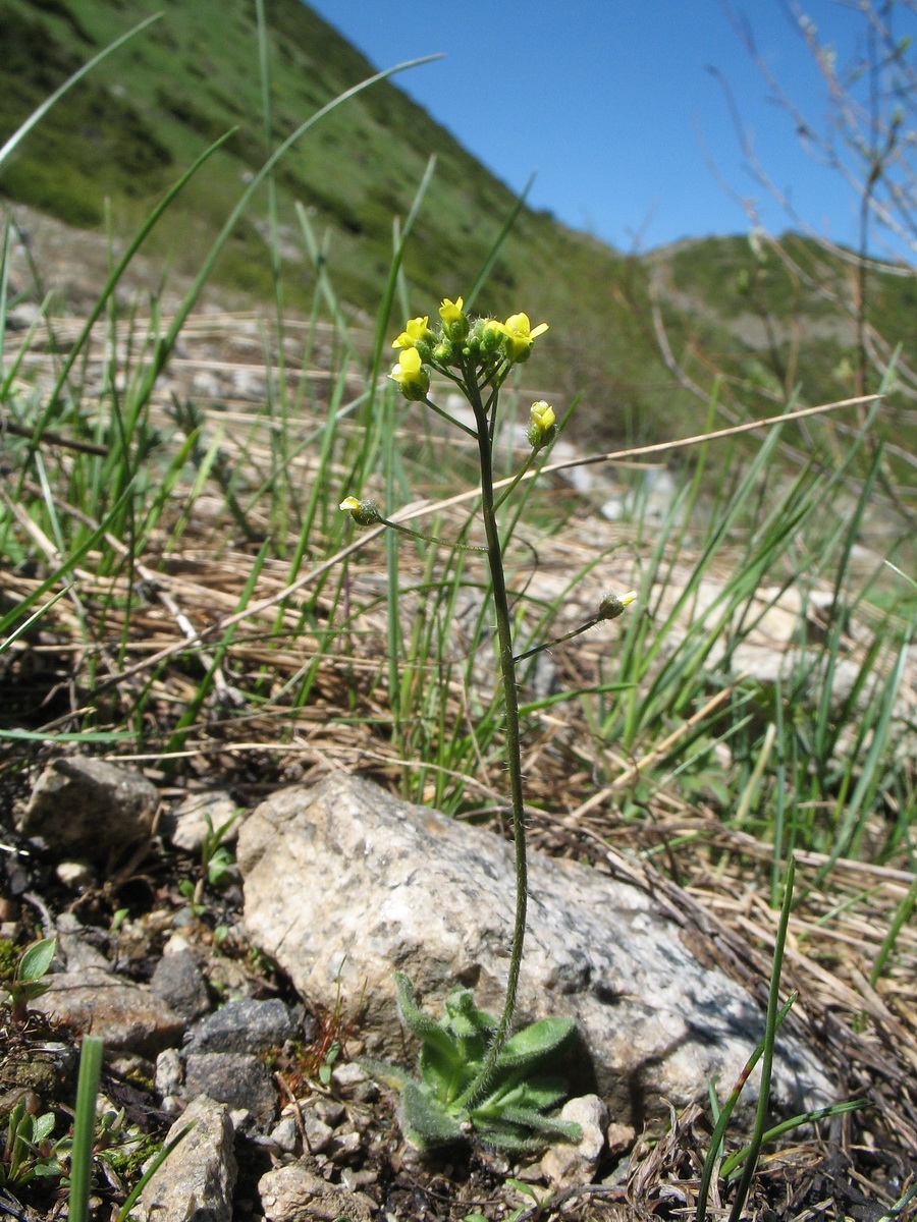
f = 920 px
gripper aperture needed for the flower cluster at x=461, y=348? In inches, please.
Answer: About 1.0 inches
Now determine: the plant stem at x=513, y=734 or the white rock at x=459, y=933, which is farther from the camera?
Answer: The white rock
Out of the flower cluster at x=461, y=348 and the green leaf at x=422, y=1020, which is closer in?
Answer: The flower cluster
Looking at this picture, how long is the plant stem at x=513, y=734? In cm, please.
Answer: About 10.7 centimeters
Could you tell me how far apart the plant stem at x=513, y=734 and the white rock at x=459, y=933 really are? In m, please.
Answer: About 0.058 meters
